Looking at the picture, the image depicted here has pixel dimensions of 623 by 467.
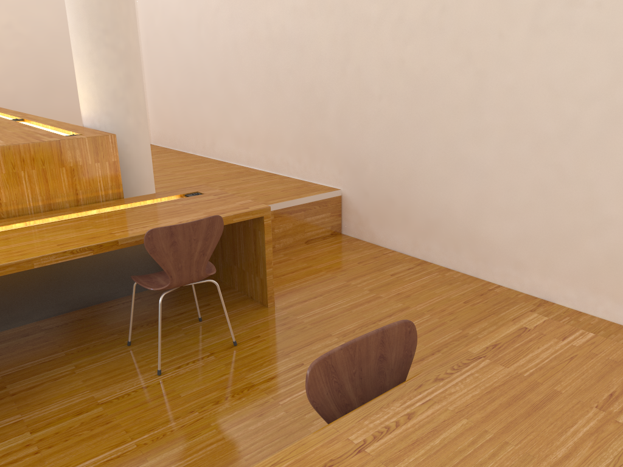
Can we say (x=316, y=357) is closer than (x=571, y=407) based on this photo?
No

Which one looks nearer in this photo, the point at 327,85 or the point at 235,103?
the point at 327,85

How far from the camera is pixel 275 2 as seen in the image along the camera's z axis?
14.9 ft

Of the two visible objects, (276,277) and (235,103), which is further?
(235,103)

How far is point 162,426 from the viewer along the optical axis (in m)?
2.13

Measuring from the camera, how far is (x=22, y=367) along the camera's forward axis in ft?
8.43

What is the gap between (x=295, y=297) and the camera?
328 cm

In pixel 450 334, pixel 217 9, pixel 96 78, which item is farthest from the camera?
pixel 217 9

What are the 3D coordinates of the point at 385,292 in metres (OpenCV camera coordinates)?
(0.46, 0.36, 3.33)

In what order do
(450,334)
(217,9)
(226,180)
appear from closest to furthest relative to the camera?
(450,334)
(226,180)
(217,9)

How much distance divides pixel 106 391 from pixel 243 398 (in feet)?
2.02

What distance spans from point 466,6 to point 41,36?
4888mm

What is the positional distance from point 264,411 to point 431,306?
4.30 ft

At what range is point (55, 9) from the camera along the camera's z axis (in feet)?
19.7

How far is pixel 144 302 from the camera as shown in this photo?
3249 millimetres

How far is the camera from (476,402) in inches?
49.2

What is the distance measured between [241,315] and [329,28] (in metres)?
2.35

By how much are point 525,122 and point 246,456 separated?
7.61 ft

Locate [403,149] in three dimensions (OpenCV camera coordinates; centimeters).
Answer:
(65, -59, 379)

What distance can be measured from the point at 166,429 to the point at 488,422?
138 cm

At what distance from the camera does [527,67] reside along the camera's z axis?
2.99 m

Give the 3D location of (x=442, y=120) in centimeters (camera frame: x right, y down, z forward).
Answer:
(85, -73, 349)

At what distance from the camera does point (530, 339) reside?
1523 mm
